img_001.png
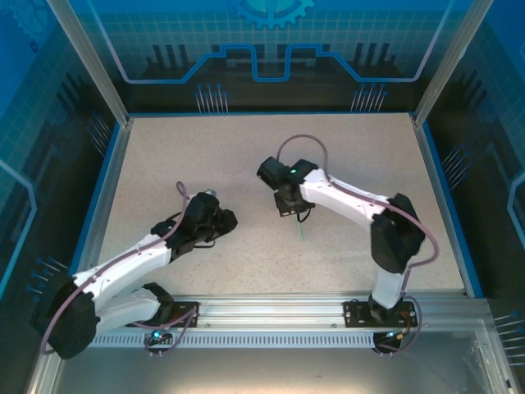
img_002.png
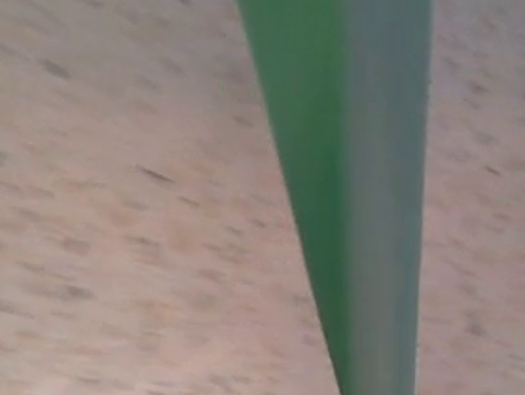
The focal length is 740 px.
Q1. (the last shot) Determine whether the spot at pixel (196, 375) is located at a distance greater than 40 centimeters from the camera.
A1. no

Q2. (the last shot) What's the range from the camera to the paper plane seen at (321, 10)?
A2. 18.8 centimeters

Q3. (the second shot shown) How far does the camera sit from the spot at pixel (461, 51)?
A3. 18.3 centimeters

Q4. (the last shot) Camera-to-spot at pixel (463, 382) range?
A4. 19.2 centimeters

